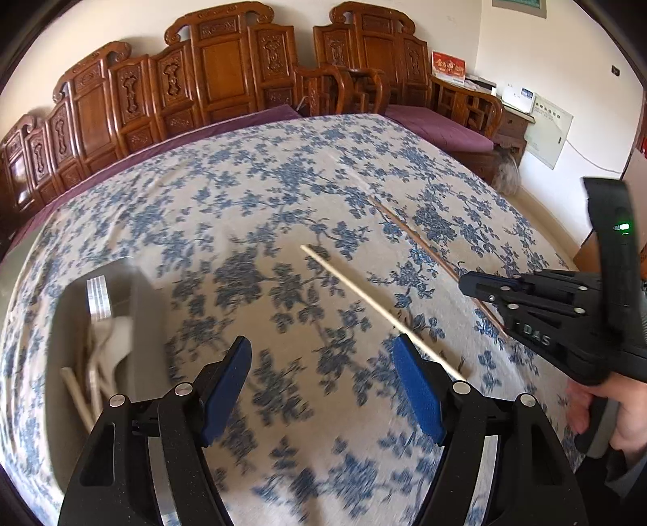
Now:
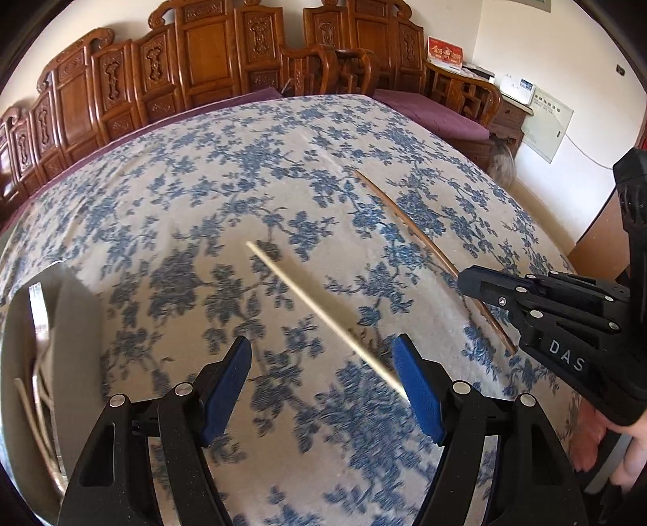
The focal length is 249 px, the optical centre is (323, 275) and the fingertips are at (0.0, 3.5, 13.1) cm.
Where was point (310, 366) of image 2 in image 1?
[362, 338]
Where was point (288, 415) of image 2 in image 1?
[347, 376]
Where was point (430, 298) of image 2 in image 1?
[447, 288]
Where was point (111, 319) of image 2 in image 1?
[175, 310]
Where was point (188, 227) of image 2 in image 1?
[244, 233]
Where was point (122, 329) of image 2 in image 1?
[189, 318]
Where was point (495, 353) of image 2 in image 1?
[500, 329]
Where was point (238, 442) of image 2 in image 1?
[307, 402]
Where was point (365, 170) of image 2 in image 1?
[388, 186]
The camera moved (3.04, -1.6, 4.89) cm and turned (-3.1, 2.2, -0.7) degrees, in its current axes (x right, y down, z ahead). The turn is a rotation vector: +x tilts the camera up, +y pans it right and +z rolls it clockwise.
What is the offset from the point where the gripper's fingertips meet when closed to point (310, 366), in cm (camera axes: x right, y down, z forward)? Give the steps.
Same point in image 1: (362, 338)
Lens distortion: small
With the camera's turn undone = (362, 338) rotated by (3.1, -2.2, 0.7) degrees = (351, 324)
Shift in y = 324 − 366 = -42 px
Pixels from centre = 324 − 275 = 49 px
Depth = (focal length × move down − pixels from centre × move ahead) / shift = (249 × (-1.6) − 49 × 4.89) / (-42) = (-398.4 − 239.61) / (-42) = -638.01 / (-42) = 15.2 cm
Right of the camera ≈ -0.8 cm
Down from the camera ≈ 5.8 cm
Offset = (right, down, depth) − fingertips = (-0.8, 5.8, 15.2) − (0.0, 3.5, 13.1) = (-0.8, 2.3, 2.1) cm
Between the fingers? no
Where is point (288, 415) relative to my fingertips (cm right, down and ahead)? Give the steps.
Same point in image 1: (347, 376)
Lens distortion: too large to triangulate
Estimated depth ≈ 12.6 cm
Right of the camera ≈ -2.0 cm
Down from the camera ≈ 8.1 cm
Offset = (right, down, depth) − fingertips = (-2.0, 8.1, 12.6) − (0.0, 3.5, 13.1) = (-2.0, 4.6, -0.5) cm
Between the fingers? no
